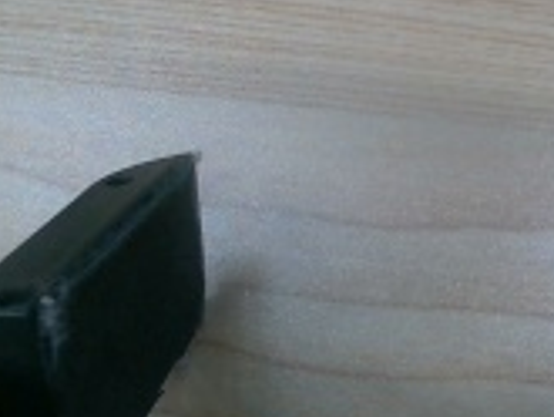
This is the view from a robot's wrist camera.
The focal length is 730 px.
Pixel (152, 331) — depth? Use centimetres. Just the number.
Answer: 8.2
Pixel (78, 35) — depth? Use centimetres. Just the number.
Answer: 13.2
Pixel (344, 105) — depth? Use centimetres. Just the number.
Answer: 11.8
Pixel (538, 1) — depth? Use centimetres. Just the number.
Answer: 12.0
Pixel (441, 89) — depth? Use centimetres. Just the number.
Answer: 11.6
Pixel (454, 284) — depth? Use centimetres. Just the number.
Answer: 10.3
